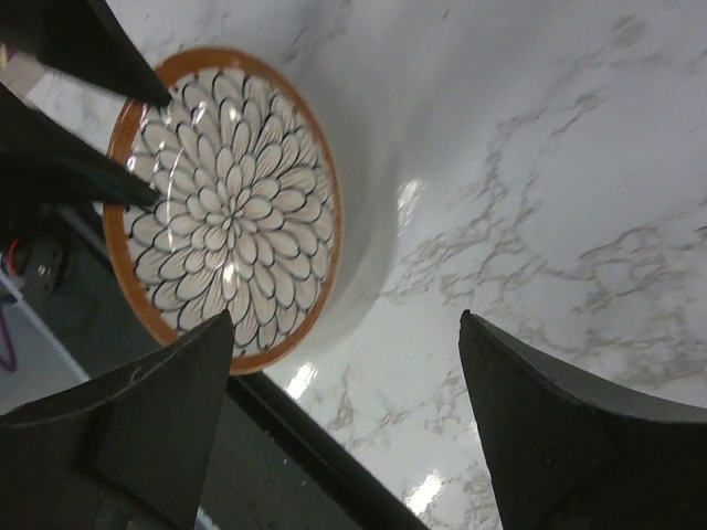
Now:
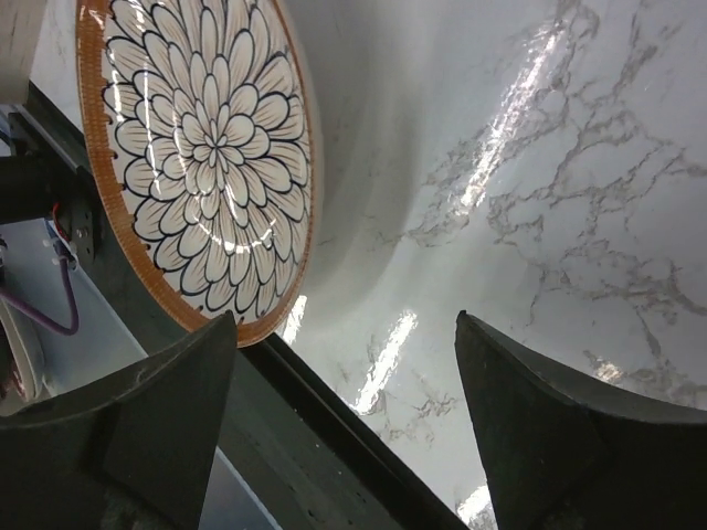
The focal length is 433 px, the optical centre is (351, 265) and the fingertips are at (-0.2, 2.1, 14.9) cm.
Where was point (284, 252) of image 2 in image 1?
[286, 301]
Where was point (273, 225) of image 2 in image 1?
[276, 281]
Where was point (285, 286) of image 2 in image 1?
[291, 326]
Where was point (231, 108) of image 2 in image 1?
[252, 192]
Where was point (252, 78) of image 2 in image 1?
[276, 175]
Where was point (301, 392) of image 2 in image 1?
[273, 417]
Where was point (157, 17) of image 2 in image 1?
[195, 116]
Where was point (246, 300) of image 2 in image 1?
[246, 337]
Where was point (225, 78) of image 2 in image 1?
[251, 170]
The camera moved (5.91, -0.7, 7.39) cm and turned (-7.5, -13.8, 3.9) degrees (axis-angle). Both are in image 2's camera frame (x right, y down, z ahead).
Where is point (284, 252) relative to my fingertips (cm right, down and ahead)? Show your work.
Match in image 1: (286, 301)
Lens distortion: small
Corrected for the turn = (286, 301) rotated by (7.5, 13.8, -3.9) degrees = (392, 245)
Parallax in x = 392 - 284 = 108 px
Pixels from centre = 392 - 351 = 41 px
Depth = (focal length · move right - pixels from centre · move ahead) / parallax = (433 · 5.91 - 41 · 7.39) / 108 = (2559.03 - 302.99) / 108 = 2256.04 / 108 = 20.9 cm
Right of the camera = (x - centre x) · depth / focal length = (284 - 351) · 20.9 / 433 = -3.2 cm
Down from the camera = (y - centre y) · depth / focal length = (252 - 265) · 20.9 / 433 = -0.6 cm
Offset = (right, down, depth) - fingertips = (-3.2, -0.6, 20.9) - (-0.2, 2.1, 14.9) = (-3.0, -2.7, 6.0) cm
Between the fingers? no
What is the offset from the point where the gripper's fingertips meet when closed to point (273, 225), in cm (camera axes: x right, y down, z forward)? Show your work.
Match in image 1: (276, 281)
Lens distortion: small
Corrected for the turn = (276, 281) rotated by (7.5, 13.8, -3.9) degrees = (380, 226)
Parallax in x = 380 - 273 = 107 px
Pixels from centre = 380 - 351 = 29 px
Depth = (focal length · move right - pixels from centre · move ahead) / parallax = (433 · 5.91 - 29 · 7.39) / 107 = (2559.03 - 214.31) / 107 = 2344.72 / 107 = 21.9 cm
Right of the camera = (x - centre x) · depth / focal length = (273 - 351) · 21.9 / 433 = -3.9 cm
Down from the camera = (y - centre y) · depth / focal length = (225 - 265) · 21.9 / 433 = -2.0 cm
Offset = (right, down, depth) - fingertips = (-3.9, -2.0, 21.9) - (-0.2, 2.1, 14.9) = (-3.7, -4.1, 7.0) cm
Between the fingers? no
